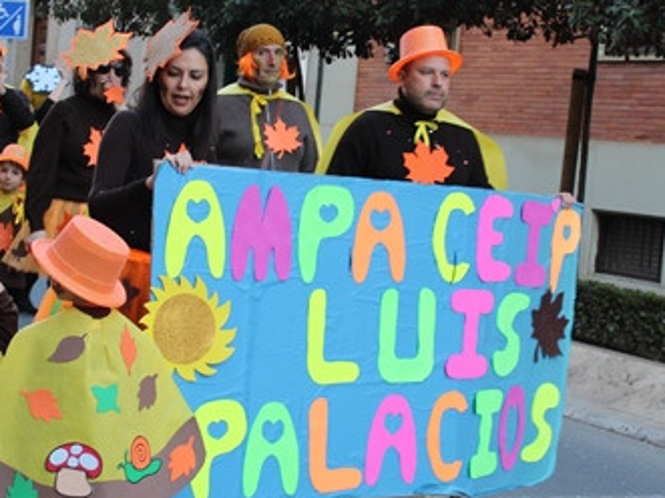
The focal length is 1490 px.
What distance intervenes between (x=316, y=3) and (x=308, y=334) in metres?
8.48

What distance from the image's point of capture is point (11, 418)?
419 cm

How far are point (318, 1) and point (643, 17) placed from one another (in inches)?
157

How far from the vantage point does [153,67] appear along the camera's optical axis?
205 inches

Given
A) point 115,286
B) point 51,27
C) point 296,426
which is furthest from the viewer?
point 51,27

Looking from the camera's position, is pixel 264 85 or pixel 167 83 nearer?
pixel 167 83

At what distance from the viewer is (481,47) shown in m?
17.7

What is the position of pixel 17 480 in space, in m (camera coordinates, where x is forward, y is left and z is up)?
(4.20, 0.89, -0.66)

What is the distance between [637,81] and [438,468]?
10.7m

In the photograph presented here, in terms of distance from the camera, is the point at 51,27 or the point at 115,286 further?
the point at 51,27

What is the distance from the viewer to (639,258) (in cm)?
1558

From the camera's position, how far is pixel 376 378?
17.3ft

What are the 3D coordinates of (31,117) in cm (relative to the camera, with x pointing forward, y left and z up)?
(930, 189, 82)

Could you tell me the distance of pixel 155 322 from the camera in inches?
184

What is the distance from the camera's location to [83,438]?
4.13 metres

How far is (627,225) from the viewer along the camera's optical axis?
51.7ft

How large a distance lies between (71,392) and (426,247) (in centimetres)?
167

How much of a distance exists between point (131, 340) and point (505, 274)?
1.79 metres

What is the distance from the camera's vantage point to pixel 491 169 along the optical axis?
5945 mm

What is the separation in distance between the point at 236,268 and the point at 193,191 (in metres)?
0.31

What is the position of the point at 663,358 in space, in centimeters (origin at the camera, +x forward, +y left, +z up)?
(1053, -233, -77)

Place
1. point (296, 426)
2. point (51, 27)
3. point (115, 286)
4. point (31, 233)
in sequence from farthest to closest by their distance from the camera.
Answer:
point (51, 27) → point (31, 233) → point (296, 426) → point (115, 286)

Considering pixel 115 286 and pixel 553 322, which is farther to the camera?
pixel 553 322
